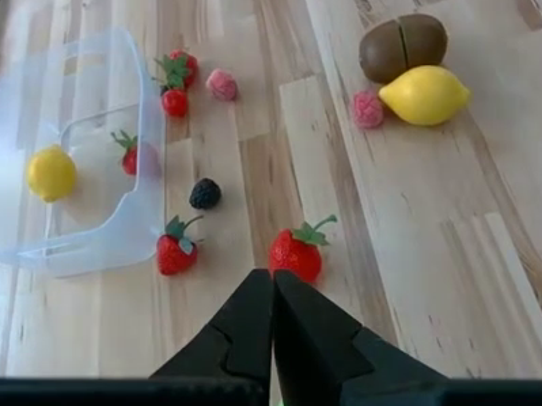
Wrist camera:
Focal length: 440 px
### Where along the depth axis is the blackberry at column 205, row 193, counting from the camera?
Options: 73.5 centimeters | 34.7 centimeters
34.7 centimeters

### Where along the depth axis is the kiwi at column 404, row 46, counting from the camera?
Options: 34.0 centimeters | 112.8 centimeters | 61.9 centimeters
34.0 centimeters

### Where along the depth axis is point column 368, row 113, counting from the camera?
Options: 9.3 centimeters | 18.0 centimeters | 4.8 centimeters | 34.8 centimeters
34.8 centimeters

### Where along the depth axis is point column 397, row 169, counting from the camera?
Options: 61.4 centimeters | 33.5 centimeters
33.5 centimeters

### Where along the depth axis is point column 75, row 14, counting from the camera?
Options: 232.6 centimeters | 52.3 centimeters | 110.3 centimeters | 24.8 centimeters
52.3 centimeters

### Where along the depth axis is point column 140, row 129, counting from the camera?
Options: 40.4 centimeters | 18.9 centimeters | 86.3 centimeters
40.4 centimeters

